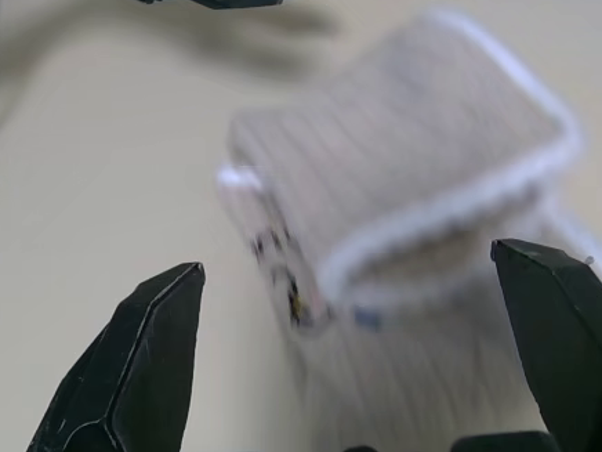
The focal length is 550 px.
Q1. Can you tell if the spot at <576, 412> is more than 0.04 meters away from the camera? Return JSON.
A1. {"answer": true}

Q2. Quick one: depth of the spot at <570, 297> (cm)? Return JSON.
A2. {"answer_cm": 9.3}

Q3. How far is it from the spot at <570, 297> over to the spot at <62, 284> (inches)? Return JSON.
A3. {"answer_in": 8.3}

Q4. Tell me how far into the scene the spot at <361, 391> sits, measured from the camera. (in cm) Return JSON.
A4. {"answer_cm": 19.6}

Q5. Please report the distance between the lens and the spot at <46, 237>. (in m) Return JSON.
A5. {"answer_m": 0.257}

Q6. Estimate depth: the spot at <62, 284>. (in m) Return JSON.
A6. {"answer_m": 0.239}

